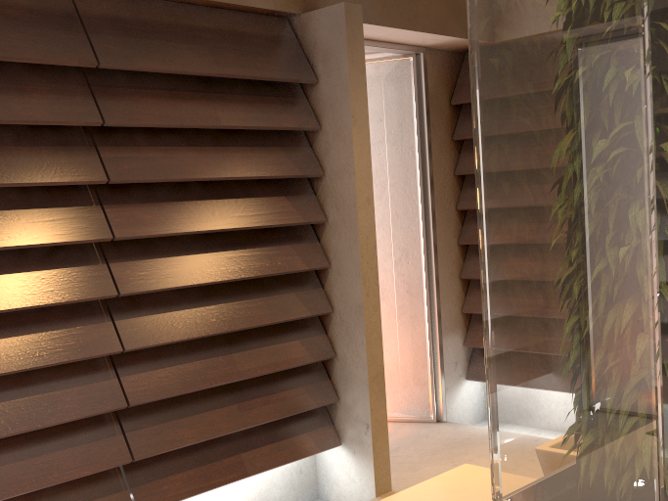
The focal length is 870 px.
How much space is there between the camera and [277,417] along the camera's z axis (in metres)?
3.40

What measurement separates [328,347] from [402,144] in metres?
1.44

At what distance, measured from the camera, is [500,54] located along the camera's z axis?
5.23 ft

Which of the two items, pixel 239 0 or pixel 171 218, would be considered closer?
pixel 171 218

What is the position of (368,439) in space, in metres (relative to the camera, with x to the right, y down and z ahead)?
(0.14, 0.78, 3.54)

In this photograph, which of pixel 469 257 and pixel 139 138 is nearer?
pixel 139 138

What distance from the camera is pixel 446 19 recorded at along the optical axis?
4278mm

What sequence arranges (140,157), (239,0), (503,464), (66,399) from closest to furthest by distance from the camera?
1. (503,464)
2. (66,399)
3. (140,157)
4. (239,0)

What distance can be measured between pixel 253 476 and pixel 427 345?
4.73ft

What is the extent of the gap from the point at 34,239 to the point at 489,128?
1663 millimetres

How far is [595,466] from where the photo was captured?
1520 mm

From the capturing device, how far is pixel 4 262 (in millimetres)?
2745

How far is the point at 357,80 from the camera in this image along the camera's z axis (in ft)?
11.4

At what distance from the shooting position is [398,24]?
159 inches

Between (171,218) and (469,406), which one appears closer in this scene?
(171,218)

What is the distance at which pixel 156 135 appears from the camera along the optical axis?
3.14 meters

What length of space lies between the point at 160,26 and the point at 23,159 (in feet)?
2.44

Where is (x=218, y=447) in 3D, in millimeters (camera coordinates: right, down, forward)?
(-437, 747, 3290)

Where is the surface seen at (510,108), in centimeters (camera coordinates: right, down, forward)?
(32, -26, 159)

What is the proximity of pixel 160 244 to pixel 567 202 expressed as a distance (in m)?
1.93

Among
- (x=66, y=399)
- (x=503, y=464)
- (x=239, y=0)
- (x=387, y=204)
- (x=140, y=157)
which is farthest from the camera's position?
(x=387, y=204)

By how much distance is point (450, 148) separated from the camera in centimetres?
470

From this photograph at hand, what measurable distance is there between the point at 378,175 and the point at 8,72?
2286 mm
